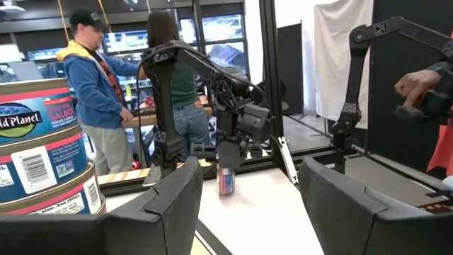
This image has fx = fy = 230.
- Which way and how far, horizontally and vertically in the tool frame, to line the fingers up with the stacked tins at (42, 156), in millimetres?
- You'd move 152 mm to the left and 22 mm down.
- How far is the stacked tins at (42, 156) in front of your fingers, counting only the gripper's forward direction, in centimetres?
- The stacked tins at (42, 156): 5.8 cm.
